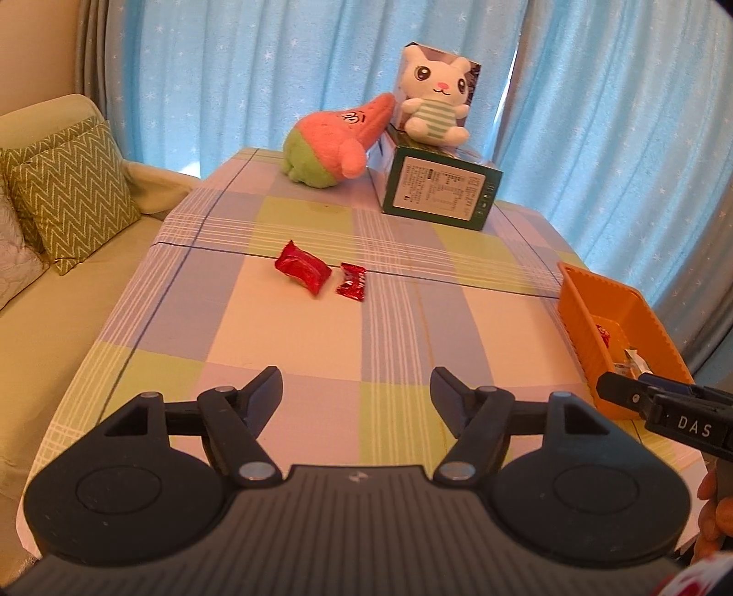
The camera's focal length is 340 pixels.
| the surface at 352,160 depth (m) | 0.56 |
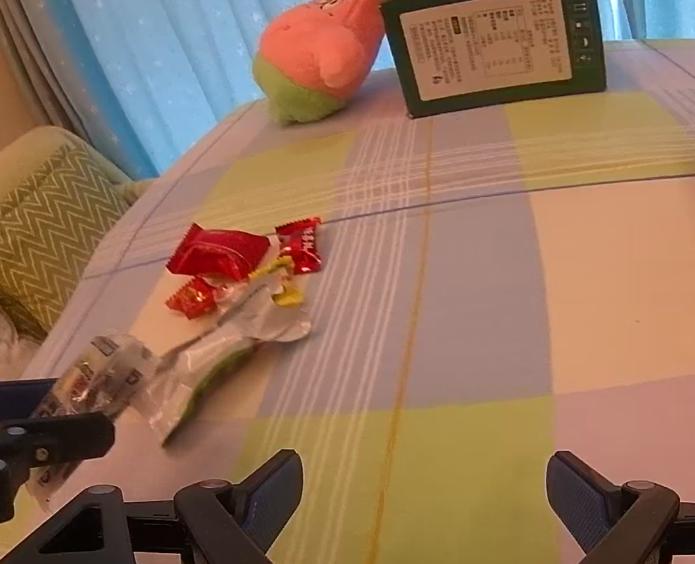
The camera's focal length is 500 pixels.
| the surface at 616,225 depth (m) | 0.28 |
